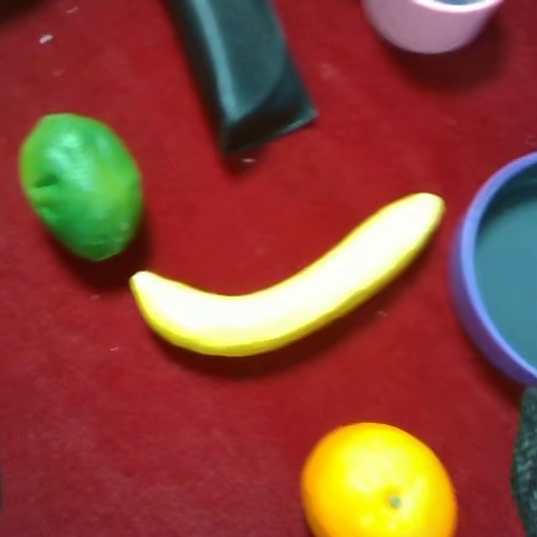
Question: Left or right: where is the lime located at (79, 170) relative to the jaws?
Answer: Left

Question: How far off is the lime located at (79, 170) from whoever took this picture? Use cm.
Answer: 35.9 centimeters

